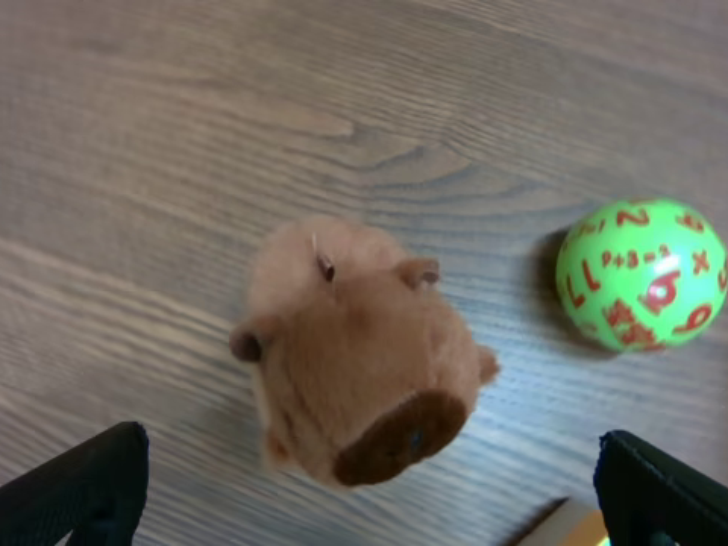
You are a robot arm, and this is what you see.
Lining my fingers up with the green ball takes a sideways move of 10.0 centimetres to the right.
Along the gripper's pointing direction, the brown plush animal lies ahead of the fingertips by 3.4 centimetres.
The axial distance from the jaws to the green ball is 9.6 centimetres.
